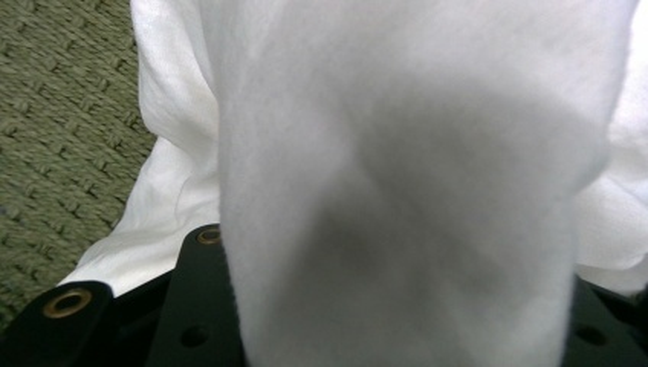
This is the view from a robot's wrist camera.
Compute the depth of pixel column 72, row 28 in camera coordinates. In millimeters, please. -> Roughly 165 millimeters.
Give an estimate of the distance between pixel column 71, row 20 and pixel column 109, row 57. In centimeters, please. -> Straight line: 2.7 centimeters.
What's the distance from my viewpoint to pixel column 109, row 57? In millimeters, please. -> Roughly 165 millimeters from the viewpoint.
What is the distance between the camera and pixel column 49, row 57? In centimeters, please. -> Maybe 16.5 centimeters.
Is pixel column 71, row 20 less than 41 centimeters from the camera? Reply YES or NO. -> YES
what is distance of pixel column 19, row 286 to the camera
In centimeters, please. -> Approximately 16.2 centimeters.
